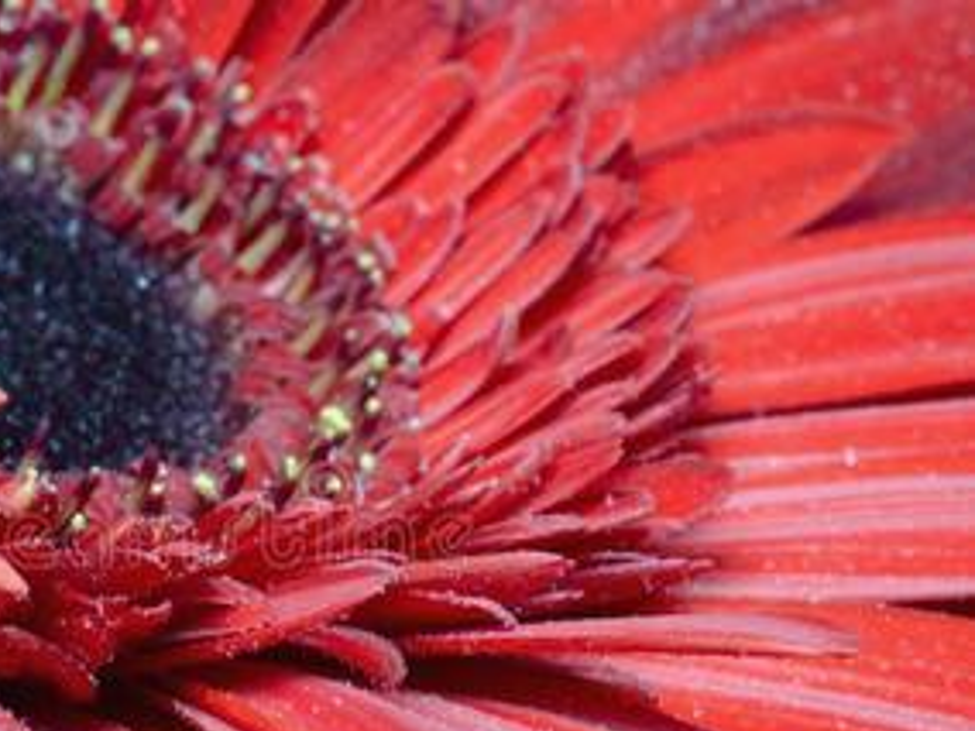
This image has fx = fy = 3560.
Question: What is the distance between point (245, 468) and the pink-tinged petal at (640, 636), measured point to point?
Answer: roughly 2.2 cm

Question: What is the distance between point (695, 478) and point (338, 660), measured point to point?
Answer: roughly 2.0 cm

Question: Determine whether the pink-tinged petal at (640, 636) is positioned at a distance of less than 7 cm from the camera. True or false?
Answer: false

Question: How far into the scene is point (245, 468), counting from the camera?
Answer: roughly 12.4 cm

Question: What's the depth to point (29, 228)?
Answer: roughly 13.2 cm

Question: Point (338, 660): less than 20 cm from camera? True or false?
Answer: true

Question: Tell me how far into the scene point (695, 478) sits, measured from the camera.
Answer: roughly 11.8 cm

